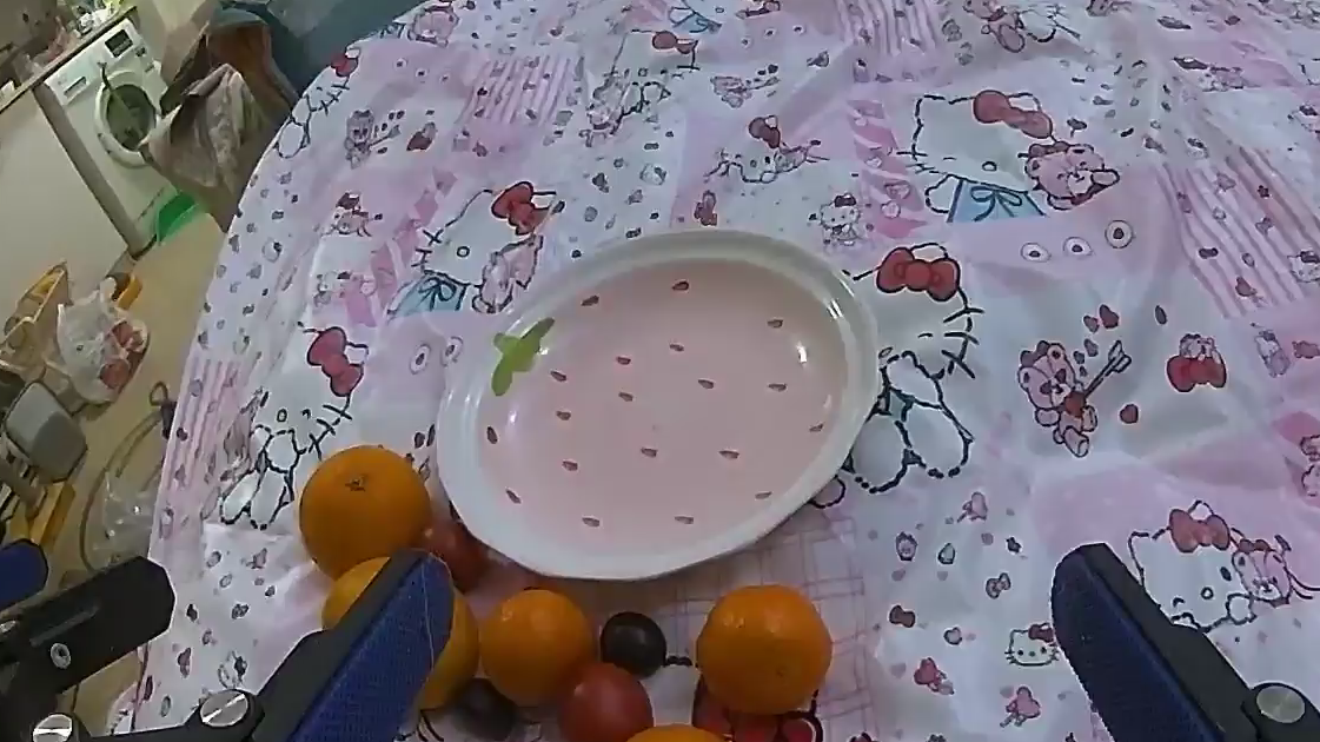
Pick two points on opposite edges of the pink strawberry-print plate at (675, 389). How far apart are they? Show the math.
Physical span ≈ 19.5 cm
Edge pixels: (442, 480), (874, 327)
Apparent span = √((874 − 442)² + (480 − 327)²) = 458 px
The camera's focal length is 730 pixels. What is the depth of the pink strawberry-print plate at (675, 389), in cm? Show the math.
Distance = focal length × physical span ÷ apparent span = 730 × 19.5 ÷ 458 = 31.1 cm
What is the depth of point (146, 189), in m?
1.955
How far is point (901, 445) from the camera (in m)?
0.277
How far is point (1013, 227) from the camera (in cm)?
34.7
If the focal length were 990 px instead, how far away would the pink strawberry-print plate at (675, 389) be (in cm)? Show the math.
Distance = focal length × physical span ÷ apparent span = 990 × 19.5 ÷ 458 = 42.2 cm
